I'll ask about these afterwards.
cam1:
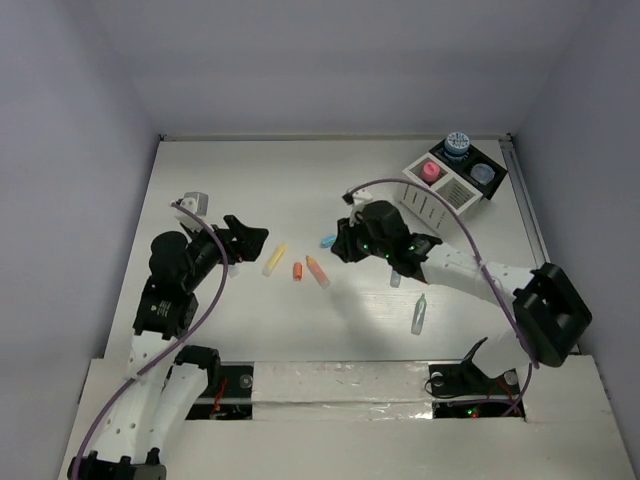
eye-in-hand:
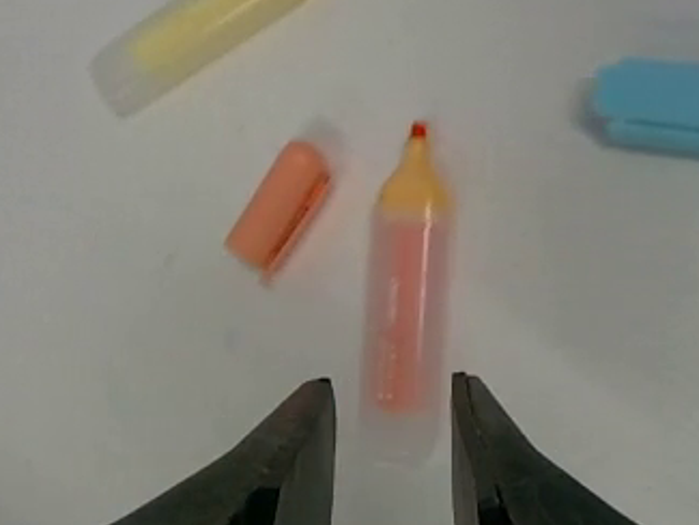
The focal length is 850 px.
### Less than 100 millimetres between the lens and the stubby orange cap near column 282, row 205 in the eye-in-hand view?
no

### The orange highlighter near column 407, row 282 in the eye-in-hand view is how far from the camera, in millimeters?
251

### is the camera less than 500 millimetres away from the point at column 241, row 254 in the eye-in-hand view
yes

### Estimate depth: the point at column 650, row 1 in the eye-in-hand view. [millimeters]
238

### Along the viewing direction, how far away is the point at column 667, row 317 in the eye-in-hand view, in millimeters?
231

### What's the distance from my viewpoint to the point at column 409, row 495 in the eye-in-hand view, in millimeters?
257

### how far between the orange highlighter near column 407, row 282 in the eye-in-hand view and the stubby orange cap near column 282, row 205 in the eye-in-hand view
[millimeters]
45

